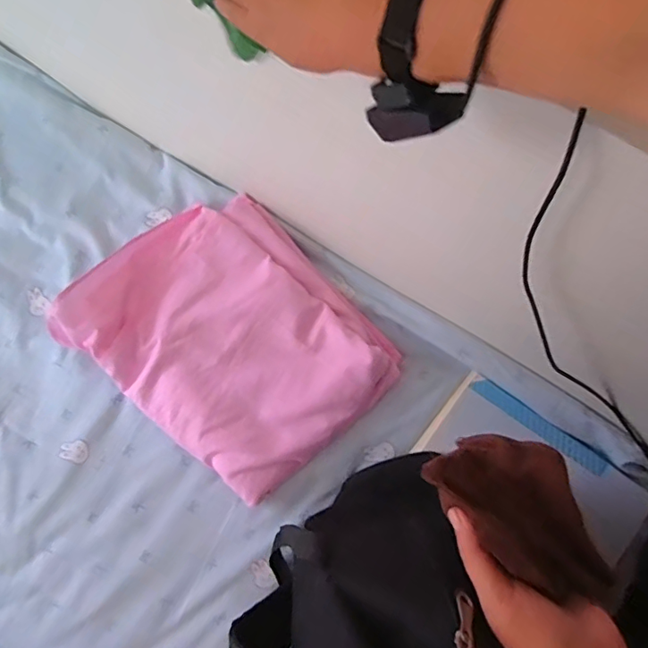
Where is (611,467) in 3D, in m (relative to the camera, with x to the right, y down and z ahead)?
(0.404, 0.203, 0.731)

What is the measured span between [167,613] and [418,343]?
516 millimetres

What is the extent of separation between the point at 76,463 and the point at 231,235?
1.329 feet

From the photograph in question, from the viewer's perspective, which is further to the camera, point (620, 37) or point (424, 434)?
point (424, 434)

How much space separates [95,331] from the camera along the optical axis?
0.65m

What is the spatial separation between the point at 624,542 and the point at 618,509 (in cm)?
4.4

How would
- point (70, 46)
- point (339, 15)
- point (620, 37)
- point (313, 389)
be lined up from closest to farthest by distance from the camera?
point (620, 37), point (339, 15), point (313, 389), point (70, 46)

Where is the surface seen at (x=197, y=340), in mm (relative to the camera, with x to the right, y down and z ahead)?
(-172, 23, 673)

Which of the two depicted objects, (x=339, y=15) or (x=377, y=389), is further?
(x=377, y=389)

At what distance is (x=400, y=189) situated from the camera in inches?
32.19

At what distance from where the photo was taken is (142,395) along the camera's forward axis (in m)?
0.70

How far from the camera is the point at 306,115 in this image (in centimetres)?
77.1

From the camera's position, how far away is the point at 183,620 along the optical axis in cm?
68.6

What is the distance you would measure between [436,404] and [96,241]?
573 mm

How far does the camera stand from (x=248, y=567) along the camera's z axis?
2.274 feet

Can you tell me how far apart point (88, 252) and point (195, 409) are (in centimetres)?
31.1

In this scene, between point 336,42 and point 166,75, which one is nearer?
point 336,42

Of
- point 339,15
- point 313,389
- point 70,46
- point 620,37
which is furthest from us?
point 70,46

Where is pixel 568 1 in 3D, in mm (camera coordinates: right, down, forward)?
(112, -149, 236)

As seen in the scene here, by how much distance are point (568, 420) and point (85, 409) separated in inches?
27.45

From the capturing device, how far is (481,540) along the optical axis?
1.095 ft

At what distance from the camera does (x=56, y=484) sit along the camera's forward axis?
0.71 m

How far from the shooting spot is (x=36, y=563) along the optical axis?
0.70 metres
